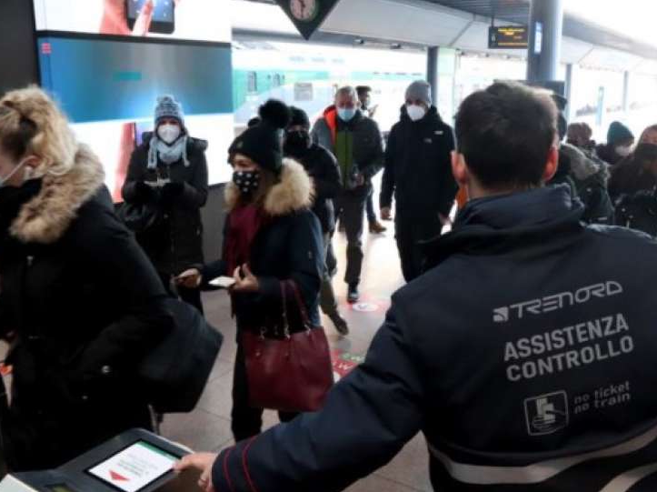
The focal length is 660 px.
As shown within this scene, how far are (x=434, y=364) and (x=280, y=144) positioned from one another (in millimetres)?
1581

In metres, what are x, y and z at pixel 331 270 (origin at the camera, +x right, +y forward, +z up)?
(0.02, 5.09, -0.19)

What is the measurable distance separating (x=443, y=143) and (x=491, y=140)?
3496mm

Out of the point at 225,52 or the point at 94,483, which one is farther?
the point at 225,52

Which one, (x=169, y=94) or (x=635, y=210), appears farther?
(x=169, y=94)

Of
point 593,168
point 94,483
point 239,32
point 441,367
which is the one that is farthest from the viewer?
point 239,32

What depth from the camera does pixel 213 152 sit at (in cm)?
581

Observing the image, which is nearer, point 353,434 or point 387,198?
point 353,434

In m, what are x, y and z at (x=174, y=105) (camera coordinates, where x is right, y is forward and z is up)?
(-0.92, 3.96, 0.84)

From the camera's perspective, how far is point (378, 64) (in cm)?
1467

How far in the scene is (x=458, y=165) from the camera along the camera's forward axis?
3.93ft

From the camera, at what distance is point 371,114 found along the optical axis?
9.27 meters

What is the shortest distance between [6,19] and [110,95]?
865 millimetres

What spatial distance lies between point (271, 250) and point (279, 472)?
130cm

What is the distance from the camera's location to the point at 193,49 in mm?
5512

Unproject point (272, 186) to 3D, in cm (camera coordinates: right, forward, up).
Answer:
(-20, 236, 21)

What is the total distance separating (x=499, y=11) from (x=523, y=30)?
3077mm

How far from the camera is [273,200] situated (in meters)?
2.31

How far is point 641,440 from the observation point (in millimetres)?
1106

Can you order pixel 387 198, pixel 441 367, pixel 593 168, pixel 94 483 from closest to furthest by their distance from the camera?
1. pixel 441 367
2. pixel 94 483
3. pixel 593 168
4. pixel 387 198

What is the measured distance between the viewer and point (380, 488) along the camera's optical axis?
2776mm

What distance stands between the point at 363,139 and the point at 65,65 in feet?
7.88

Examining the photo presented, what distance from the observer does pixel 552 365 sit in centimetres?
104
